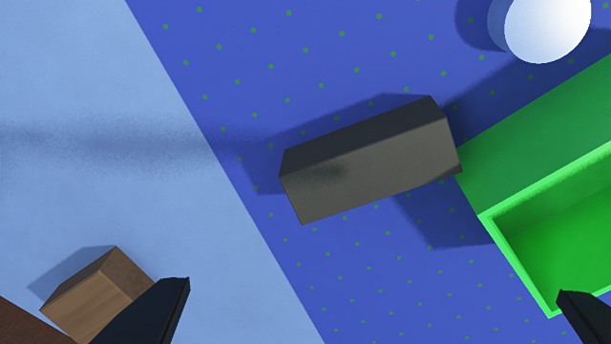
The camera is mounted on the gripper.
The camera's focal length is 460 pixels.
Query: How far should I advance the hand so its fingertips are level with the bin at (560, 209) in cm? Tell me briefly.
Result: The bin at (560, 209) is 11.6 centimeters ahead.
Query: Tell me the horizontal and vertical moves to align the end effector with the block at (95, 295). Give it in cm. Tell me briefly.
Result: Roughly 14.2 centimeters to the left and 9.0 centimeters down.
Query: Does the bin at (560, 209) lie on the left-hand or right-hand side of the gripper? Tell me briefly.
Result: From what I can see, right.
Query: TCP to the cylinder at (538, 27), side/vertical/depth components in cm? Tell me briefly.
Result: Move the gripper 7.6 centimeters to the right, 5.9 centimeters up and 9.7 centimeters forward.
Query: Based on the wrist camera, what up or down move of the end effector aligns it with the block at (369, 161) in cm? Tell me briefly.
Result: Roughly 0.2 centimeters up.
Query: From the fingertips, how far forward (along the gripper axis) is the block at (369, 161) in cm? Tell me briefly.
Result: The block at (369, 161): 8.6 centimeters.
